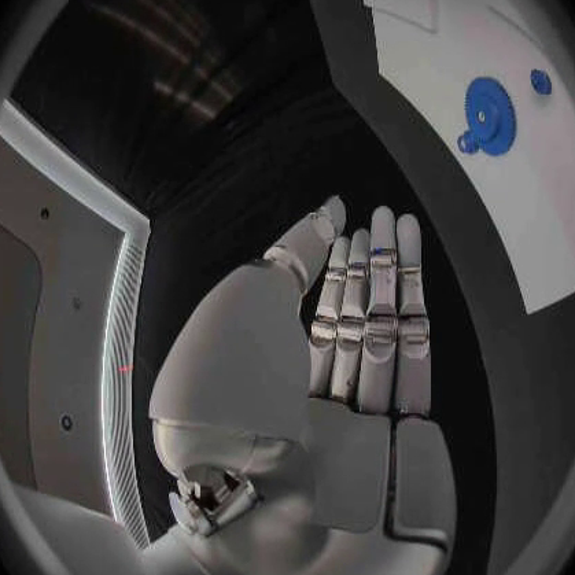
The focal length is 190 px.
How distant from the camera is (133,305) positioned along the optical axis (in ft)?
4.390

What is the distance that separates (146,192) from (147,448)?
5.691 ft

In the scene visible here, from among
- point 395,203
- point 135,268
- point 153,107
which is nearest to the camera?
point 395,203

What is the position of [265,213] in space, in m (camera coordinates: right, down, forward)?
(-0.111, -0.298, 0.909)

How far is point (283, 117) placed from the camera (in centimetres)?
102.5

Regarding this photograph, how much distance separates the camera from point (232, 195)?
1.058 meters

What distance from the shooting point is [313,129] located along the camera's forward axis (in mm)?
895

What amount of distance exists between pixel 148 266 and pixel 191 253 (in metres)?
0.677

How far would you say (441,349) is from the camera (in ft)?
1.294

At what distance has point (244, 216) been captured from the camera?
969mm

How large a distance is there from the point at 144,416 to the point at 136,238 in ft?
4.179

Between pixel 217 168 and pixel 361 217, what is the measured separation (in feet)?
3.517

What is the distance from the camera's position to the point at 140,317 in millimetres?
1308

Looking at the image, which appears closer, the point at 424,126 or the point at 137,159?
the point at 424,126

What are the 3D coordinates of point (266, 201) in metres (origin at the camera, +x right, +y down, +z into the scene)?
(-0.107, -0.357, 0.925)

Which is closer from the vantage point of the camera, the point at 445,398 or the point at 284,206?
the point at 445,398

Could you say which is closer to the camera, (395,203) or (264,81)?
(395,203)

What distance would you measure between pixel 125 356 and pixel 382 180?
200.3cm

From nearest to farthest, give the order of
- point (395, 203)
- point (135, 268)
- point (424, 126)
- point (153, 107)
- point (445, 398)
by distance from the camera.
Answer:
point (424, 126) → point (445, 398) → point (395, 203) → point (153, 107) → point (135, 268)

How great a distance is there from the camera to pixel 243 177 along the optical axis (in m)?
1.049

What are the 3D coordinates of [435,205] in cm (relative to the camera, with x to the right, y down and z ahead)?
(25.5, -11.5, 25.1)

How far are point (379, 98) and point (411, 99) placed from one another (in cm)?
11.9

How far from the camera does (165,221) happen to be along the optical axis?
1.433m
